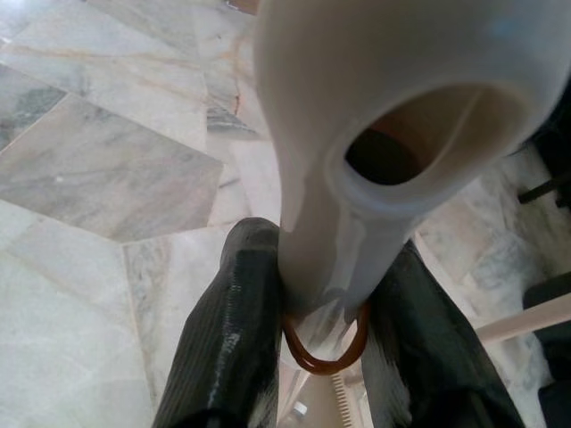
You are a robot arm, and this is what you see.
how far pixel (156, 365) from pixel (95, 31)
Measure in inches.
33.7
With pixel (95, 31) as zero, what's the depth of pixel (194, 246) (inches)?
-5.6
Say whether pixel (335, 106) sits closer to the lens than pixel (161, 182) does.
yes
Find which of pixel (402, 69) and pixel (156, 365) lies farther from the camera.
pixel (156, 365)
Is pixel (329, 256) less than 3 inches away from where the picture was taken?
yes
